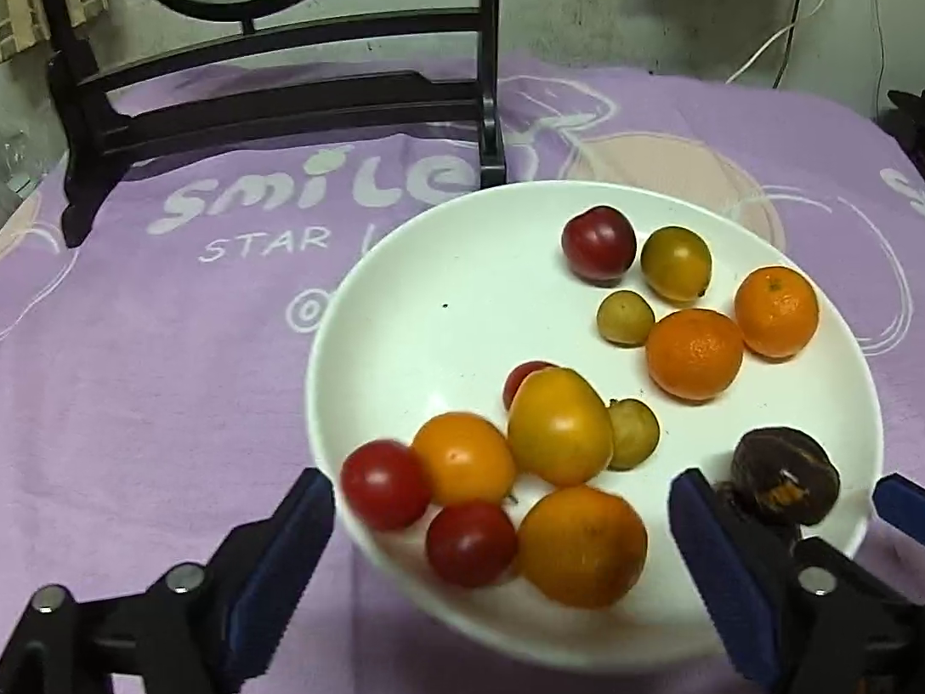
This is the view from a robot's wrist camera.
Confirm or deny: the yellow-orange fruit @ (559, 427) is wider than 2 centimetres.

yes

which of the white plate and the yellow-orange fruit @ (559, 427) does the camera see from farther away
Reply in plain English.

Of the white plate and the yellow-orange fruit @ (559, 427), the camera is farther from the white plate.

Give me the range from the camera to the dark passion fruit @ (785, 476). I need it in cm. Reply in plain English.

The dark passion fruit @ (785, 476) lies at roughly 14.8 centimetres from the camera.

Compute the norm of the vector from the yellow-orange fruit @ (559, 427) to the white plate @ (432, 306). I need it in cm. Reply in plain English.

The 3D distance between the yellow-orange fruit @ (559, 427) and the white plate comes to 11.7 centimetres.

